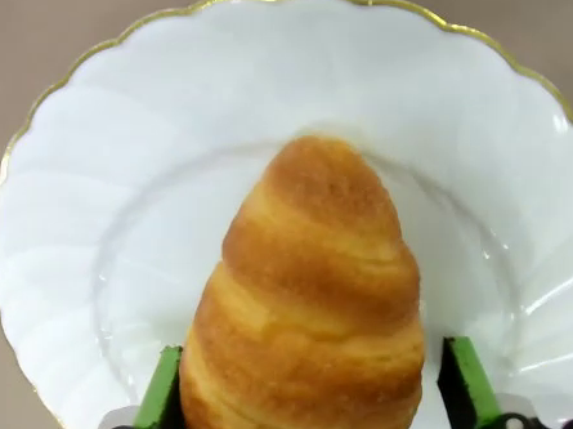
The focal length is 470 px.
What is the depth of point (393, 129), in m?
0.109
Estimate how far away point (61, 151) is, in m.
0.119
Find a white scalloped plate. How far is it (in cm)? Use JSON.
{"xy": [271, 89], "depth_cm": 10.8}
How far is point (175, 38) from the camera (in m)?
0.102
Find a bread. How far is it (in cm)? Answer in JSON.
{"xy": [308, 321], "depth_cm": 10.3}
